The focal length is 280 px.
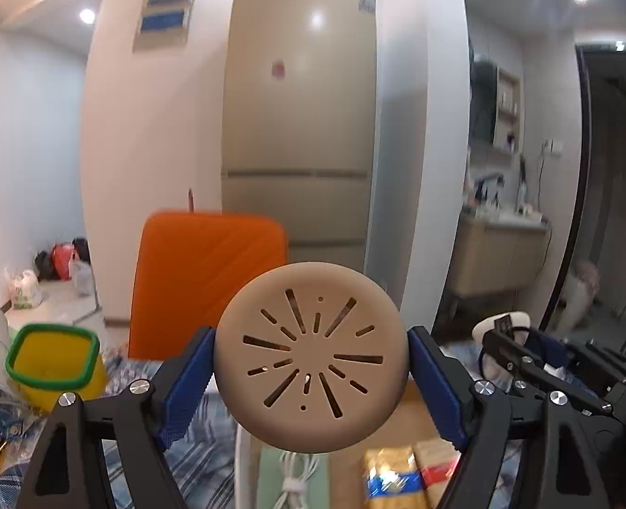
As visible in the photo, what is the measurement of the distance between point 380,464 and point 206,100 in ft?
4.895

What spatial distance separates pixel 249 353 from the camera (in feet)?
0.334

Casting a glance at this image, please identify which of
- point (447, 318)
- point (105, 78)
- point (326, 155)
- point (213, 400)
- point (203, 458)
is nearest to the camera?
point (203, 458)

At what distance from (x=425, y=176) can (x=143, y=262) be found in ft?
3.451

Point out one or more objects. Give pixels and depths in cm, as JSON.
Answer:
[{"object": "round tan disc", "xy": [310, 358], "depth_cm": 10.2}]

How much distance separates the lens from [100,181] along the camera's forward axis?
1195mm

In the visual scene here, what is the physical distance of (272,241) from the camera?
519 mm

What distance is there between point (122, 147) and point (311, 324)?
1.570 meters

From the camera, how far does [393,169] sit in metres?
1.314

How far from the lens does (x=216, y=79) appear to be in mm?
1155

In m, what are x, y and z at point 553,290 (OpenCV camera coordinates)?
(1.629, 0.248, 1.394)

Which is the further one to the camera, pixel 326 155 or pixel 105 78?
pixel 105 78

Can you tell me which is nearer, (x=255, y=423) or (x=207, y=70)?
(x=255, y=423)

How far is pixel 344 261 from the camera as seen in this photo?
1.053 m

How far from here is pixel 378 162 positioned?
146.6cm

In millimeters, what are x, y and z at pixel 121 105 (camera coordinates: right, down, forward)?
(-1009, -780, 1082)

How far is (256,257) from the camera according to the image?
0.522m

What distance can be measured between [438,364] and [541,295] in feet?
6.914
